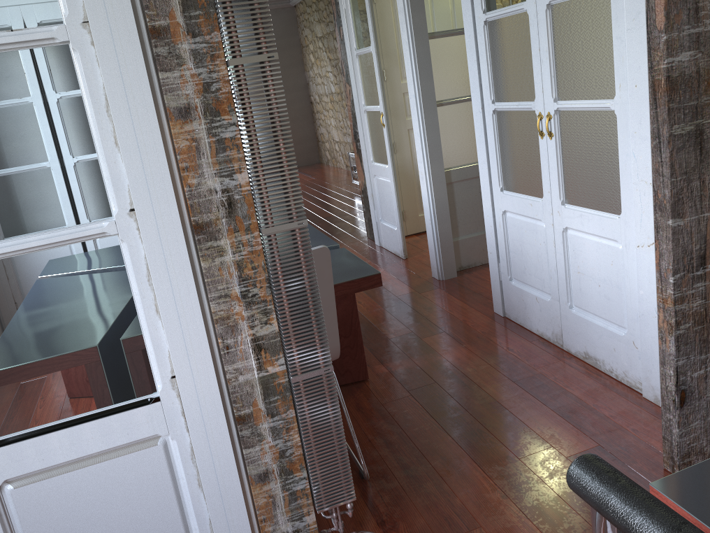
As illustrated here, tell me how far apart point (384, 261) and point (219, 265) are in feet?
11.2

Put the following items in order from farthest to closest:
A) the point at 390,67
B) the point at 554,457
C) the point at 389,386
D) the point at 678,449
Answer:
1. the point at 390,67
2. the point at 389,386
3. the point at 554,457
4. the point at 678,449

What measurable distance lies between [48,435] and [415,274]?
10.4 feet

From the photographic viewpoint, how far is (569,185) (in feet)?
8.75

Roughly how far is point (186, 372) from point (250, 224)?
0.40 meters

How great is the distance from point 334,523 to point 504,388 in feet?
3.92

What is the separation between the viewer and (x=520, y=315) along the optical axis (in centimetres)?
331

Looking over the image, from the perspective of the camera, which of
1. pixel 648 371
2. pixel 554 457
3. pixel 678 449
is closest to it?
pixel 678 449

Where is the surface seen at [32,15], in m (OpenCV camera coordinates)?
(-0.68, -0.53, 1.28)

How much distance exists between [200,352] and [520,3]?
2.08 meters

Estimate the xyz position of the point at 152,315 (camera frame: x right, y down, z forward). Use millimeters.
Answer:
(-486, 118, 1497)

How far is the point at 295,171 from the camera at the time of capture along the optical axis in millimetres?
1477

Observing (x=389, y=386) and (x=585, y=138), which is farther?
(x=389, y=386)

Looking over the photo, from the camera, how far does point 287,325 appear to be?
5.14 ft

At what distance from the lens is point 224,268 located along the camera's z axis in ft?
4.93

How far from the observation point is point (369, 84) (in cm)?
465

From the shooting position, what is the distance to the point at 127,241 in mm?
1438

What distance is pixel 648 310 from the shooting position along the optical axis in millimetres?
2368

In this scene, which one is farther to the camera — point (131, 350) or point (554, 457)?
point (554, 457)

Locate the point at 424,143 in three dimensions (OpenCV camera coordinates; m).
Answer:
(0.45, -0.79, 3.95)

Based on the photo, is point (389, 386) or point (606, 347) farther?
point (389, 386)

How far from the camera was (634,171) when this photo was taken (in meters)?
2.25

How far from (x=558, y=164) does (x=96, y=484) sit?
2137mm
